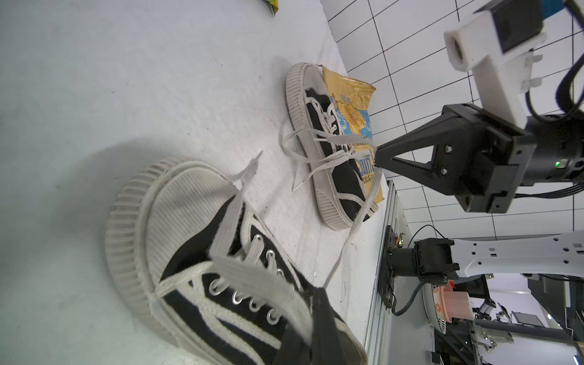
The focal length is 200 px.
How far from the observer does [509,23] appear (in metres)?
0.127

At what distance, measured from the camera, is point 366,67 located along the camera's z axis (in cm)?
56.6

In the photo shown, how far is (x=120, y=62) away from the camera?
0.142 m

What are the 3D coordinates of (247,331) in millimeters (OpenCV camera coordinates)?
(-33, 85, 125)

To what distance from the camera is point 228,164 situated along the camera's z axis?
0.198 metres

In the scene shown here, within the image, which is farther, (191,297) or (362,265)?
(362,265)

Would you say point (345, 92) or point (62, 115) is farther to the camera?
point (345, 92)

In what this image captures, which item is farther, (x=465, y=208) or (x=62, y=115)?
(x=465, y=208)

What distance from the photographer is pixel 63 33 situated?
0.122m

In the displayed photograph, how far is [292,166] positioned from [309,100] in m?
0.086

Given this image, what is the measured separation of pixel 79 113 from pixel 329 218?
0.850 ft

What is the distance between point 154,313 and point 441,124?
0.241 meters

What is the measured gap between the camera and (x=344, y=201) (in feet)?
0.922

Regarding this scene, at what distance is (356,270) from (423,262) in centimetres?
17.5

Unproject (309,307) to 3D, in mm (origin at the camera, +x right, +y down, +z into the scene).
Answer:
(3, 44, 79)

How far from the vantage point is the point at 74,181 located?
115 millimetres

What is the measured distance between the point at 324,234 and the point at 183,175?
23.2 cm

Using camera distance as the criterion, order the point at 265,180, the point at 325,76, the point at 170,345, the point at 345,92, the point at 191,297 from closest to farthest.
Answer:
1. the point at 191,297
2. the point at 170,345
3. the point at 265,180
4. the point at 325,76
5. the point at 345,92

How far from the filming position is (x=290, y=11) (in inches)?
13.68

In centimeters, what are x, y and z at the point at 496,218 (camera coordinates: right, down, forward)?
(59.0, 9.9, 62.0)

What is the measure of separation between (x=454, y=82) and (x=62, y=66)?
2.175 ft

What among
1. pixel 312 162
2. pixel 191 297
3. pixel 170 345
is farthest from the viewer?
pixel 312 162

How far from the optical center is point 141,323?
0.127m
